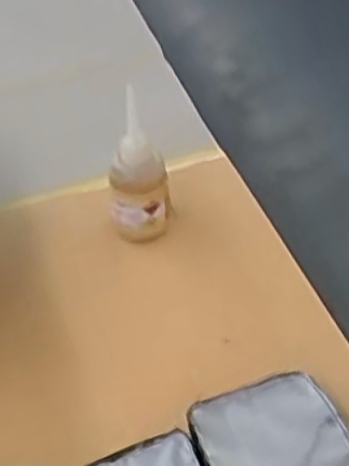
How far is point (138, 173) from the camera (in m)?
0.773
